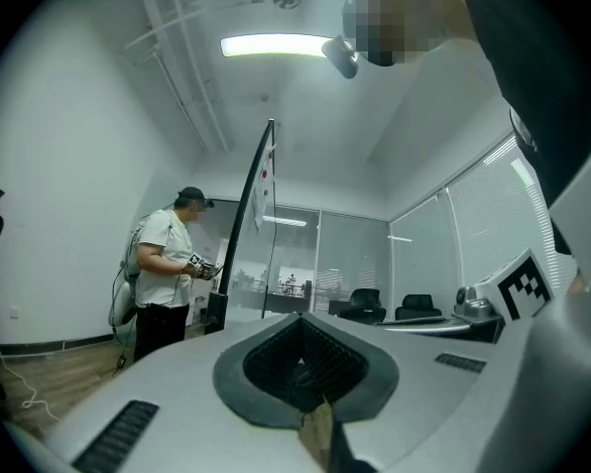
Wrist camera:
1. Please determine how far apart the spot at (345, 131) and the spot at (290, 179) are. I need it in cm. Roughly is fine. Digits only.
130
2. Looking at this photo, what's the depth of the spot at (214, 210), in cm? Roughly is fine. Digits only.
257
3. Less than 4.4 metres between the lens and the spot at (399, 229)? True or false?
True.
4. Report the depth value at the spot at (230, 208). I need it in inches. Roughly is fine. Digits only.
102
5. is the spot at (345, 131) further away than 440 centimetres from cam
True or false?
False.
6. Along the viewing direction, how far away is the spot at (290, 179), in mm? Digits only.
2598
